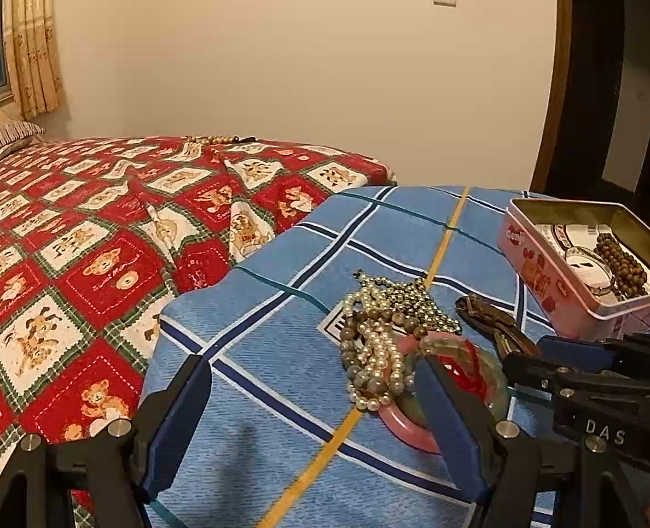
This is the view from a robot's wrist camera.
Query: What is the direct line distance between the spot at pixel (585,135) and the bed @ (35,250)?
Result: 173.3 cm
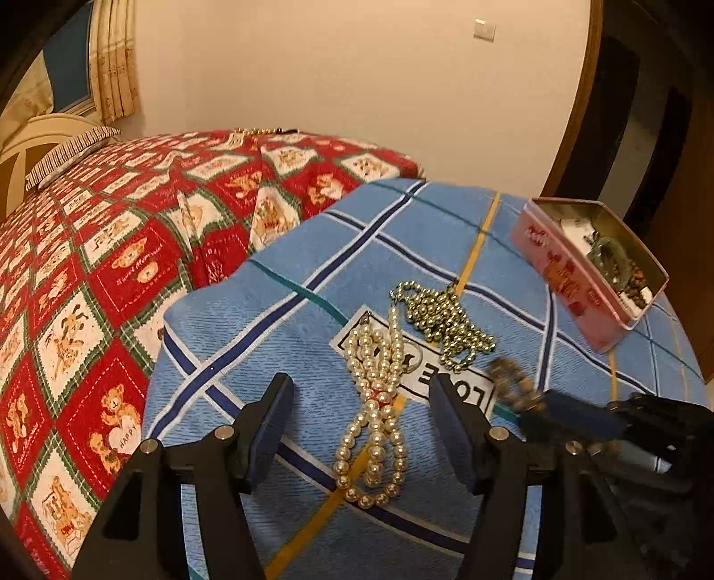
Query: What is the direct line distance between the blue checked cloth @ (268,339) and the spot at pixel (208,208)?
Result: 17.6 cm
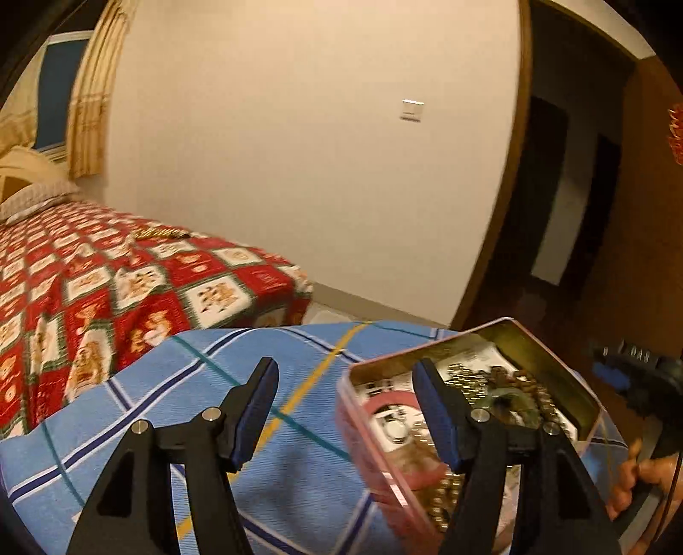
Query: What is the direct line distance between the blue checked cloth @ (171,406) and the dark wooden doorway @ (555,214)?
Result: 308.6 cm
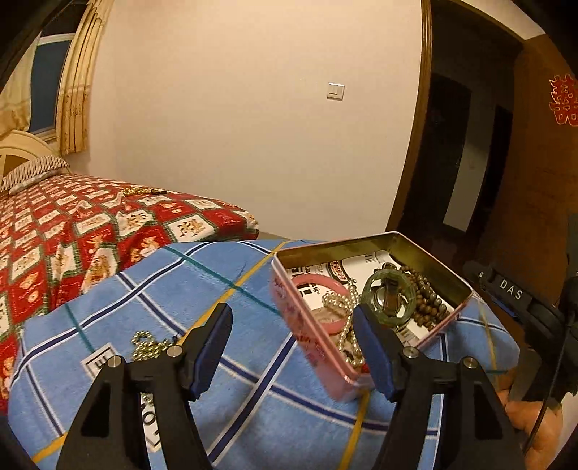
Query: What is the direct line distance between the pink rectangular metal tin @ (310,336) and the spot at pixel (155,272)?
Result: 17.6 cm
